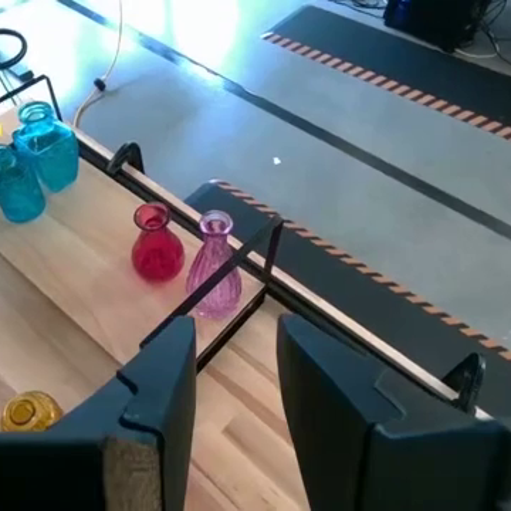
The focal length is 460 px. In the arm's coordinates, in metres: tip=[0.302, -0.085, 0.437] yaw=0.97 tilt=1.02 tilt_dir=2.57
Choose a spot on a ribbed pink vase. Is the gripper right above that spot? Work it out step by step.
Ribbed pink vase: at (217, 305)
Going straight down, the gripper lands: below the picture
Gap right in the picture ≈ -0.005 m
Gap up in the picture ≈ 0.238 m
Picture right, in the arm's axes = (cos(yaw), sin(yaw)) = (cos(0.97), sin(0.97)) = (0.565, 0.825)
Picture up, in the arm's axes = (-sin(yaw), cos(yaw)) = (-0.825, 0.565)
Move = gap right × picture right + gap up × picture up = -0.005 × (0.565, 0.825) + 0.238 × (-0.825, 0.565) = (-0.199, 0.130) m
New position = tip + move = (0.302, -0.085) + (-0.199, 0.130) = (0.103, 0.045) m
Distance to move = √((-0.199)² + 0.130²) = 0.238 m
Lined up (within 0.02 m)? 0.238 ≥ 0.02, so no
